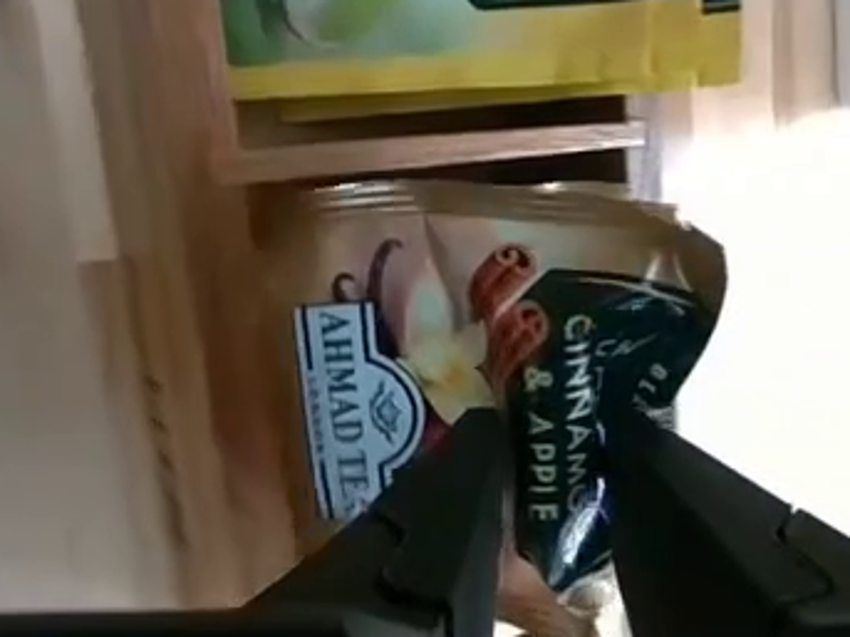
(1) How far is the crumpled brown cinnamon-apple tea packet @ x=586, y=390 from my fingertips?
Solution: 13 millimetres
